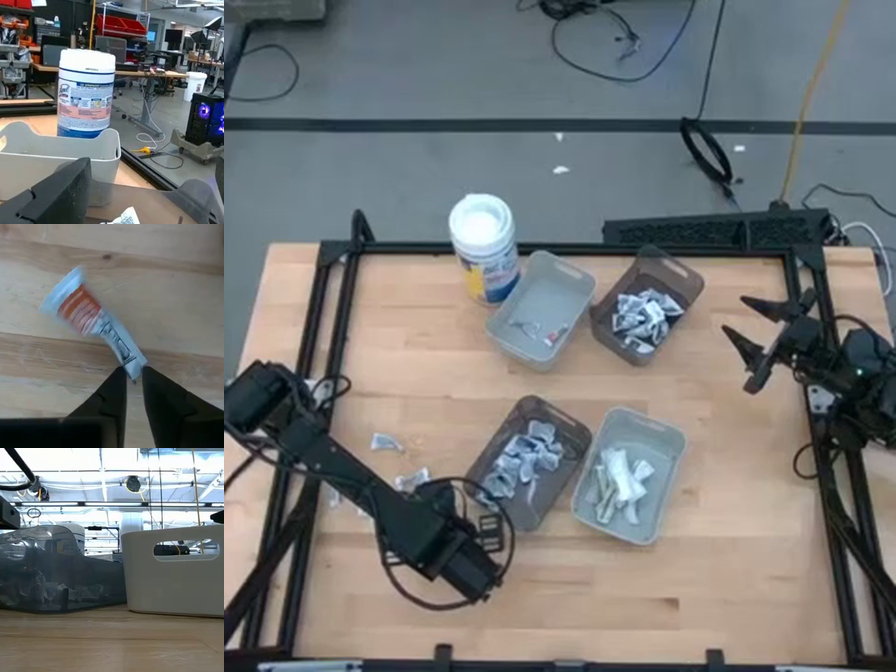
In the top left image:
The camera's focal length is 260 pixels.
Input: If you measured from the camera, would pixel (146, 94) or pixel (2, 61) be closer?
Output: pixel (2, 61)
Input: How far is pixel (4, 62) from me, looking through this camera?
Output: around 7.5 ft
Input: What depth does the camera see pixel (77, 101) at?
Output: around 1.6 ft
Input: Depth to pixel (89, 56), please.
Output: around 1.6 ft
